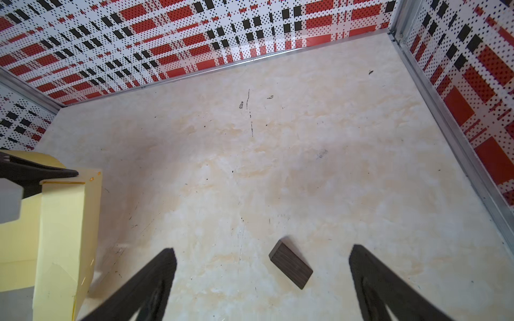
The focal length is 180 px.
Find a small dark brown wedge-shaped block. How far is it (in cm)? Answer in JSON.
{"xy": [284, 259], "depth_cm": 26.7}
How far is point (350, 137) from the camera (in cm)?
34.7
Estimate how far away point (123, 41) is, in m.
0.54
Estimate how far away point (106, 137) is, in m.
0.53
